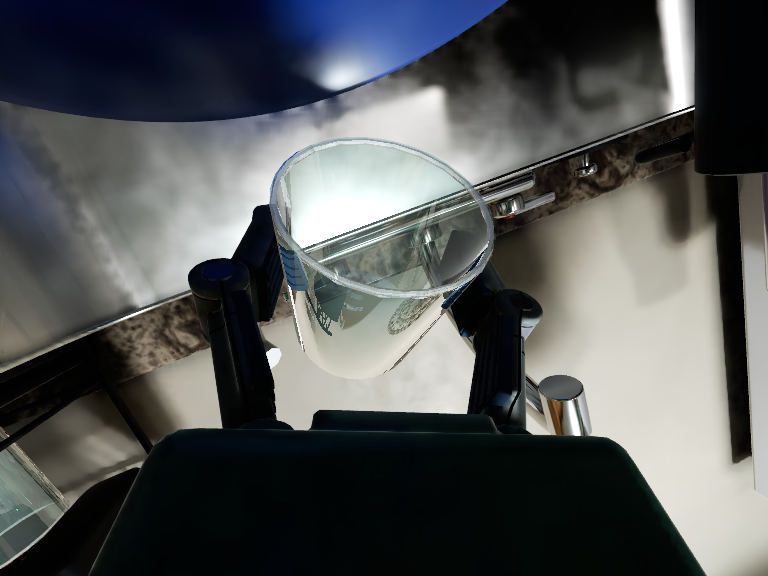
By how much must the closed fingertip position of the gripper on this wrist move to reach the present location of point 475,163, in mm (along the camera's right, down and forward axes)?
(82, -91, 135)

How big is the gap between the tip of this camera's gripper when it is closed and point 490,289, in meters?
0.049

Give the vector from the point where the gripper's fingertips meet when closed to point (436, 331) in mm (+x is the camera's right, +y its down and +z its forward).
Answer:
(80, 76, 316)

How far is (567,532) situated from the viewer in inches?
1.52

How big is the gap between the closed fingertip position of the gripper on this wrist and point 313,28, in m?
0.115

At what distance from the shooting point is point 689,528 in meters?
0.630

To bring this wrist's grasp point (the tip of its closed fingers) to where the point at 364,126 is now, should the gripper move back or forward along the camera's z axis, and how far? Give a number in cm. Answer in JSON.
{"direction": "forward", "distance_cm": 11.3}

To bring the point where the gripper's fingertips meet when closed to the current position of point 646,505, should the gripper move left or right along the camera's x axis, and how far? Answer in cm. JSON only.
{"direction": "right", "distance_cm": 4.2}

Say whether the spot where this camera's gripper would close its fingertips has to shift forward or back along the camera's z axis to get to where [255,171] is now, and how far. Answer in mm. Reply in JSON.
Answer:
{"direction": "forward", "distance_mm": 106}

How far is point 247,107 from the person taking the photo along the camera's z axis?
0.147 m

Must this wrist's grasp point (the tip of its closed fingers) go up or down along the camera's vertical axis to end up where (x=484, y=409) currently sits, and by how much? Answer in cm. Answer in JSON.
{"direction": "down", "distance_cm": 4.4}

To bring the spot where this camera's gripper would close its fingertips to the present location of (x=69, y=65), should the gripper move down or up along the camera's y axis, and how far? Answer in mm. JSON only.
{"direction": "up", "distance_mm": 57}

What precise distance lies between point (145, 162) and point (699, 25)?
0.337 meters

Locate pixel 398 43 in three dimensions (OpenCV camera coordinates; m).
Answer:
(0.007, -0.119, 0.151)

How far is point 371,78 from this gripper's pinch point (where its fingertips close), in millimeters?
100

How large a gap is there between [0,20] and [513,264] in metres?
0.464

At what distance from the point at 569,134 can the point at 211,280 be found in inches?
12.26

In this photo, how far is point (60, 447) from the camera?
38.0 cm

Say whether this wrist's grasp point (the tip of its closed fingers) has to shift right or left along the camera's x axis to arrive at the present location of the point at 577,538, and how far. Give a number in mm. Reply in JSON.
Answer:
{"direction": "right", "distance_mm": 29}

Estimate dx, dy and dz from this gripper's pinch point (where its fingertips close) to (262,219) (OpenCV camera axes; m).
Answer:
(-0.038, -0.010, -0.017)
